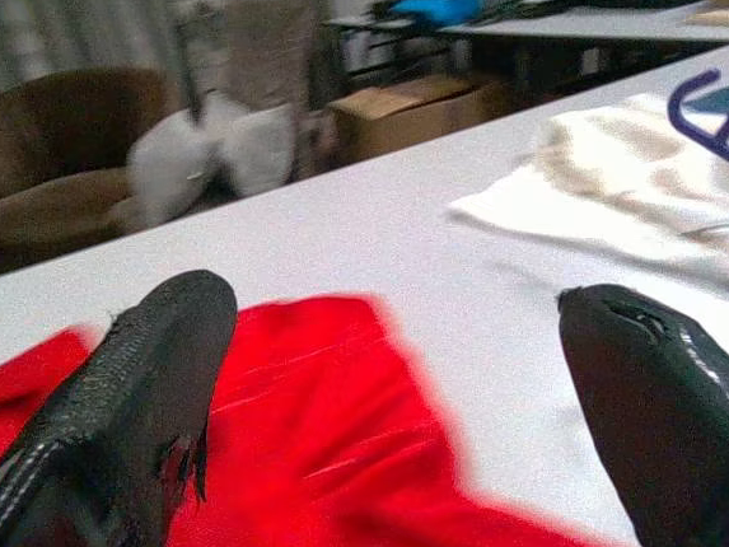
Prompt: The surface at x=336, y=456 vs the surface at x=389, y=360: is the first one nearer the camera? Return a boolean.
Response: true

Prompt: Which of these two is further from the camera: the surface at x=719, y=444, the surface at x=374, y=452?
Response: the surface at x=374, y=452

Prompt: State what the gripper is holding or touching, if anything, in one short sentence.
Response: The gripper's jaws are open with nothing clearly held between them.

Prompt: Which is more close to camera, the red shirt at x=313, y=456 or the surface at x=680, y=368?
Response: the surface at x=680, y=368

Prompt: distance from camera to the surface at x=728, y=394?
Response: around 0.063 m

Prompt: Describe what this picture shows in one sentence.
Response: Two dark gripper fingers reach over a white table with red fabric in front and cream fabric to the right, while a brown chair, white bags and a cardboard box appear blurred in the background.

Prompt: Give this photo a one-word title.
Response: Fabrics

